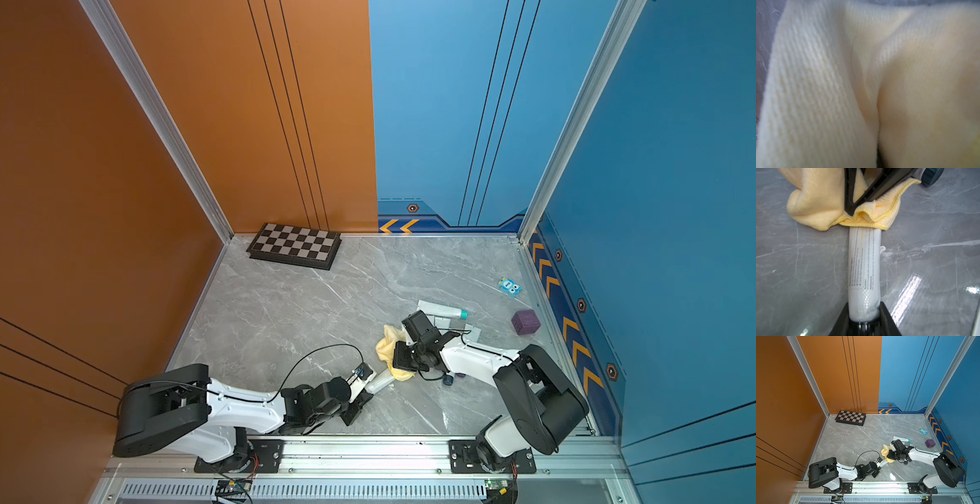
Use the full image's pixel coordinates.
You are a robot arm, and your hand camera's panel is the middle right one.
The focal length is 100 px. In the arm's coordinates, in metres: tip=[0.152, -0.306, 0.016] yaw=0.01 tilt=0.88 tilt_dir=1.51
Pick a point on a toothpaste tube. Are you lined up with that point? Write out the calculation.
Toothpaste tube: at (864, 260)
Going straight down, the gripper lands at: (865, 307)
Offset right in the picture ≈ -0.002 m
Offset up in the picture ≈ 0.039 m
Picture right, in the arm's axes = (cos(yaw), sin(yaw)) = (cos(0.01), sin(0.01)) = (1.000, 0.010)
Picture up, in the arm's axes = (-sin(yaw), cos(yaw)) = (-0.010, 1.000)
Move = offset right × picture right + offset up × picture up = -0.002 × (1.000, 0.010) + 0.039 × (-0.010, 1.000) = (-0.002, 0.039) m
New position = tip + move = (0.152, -0.306) + (-0.002, 0.039) = (0.150, -0.267) m
Distance to move = √((-0.002)² + 0.039²) = 0.039 m
Lined up (within 0.02 m)? 0.039 ≥ 0.02, so no
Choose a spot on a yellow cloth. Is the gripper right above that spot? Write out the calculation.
Yellow cloth: at (813, 205)
Going straight down, the gripper lands at: (865, 307)
Offset right in the picture ≈ -0.054 m
Offset up in the picture ≈ 0.088 m
Picture right, in the arm's axes = (cos(yaw), sin(yaw)) = (cos(0.01), sin(0.01)) = (1.000, 0.010)
Picture up, in the arm's axes = (-sin(yaw), cos(yaw)) = (-0.010, 1.000)
Move = offset right × picture right + offset up × picture up = -0.054 × (1.000, 0.010) + 0.088 × (-0.010, 1.000) = (-0.055, 0.087) m
New position = tip + move = (0.152, -0.306) + (-0.055, 0.087) = (0.097, -0.219) m
Distance to move = √((-0.055)² + 0.087²) = 0.103 m
Lined up (within 0.02 m)? 0.103 ≥ 0.02, so no
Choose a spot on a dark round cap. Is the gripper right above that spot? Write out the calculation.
Dark round cap: at (931, 175)
Going straight down, the gripper lands at: (865, 307)
Offset right in the picture ≈ 0.107 m
Offset up in the picture ≈ 0.176 m
Picture right, in the arm's axes = (cos(yaw), sin(yaw)) = (cos(0.01), sin(0.01)) = (1.000, 0.010)
Picture up, in the arm's axes = (-sin(yaw), cos(yaw)) = (-0.010, 1.000)
Move = offset right × picture right + offset up × picture up = 0.107 × (1.000, 0.010) + 0.176 × (-0.010, 1.000) = (0.105, 0.177) m
New position = tip + move = (0.152, -0.306) + (0.105, 0.177) = (0.257, -0.129) m
Distance to move = √(0.105² + 0.177²) = 0.206 m
Lined up (within 0.02 m)? 0.206 ≥ 0.02, so no
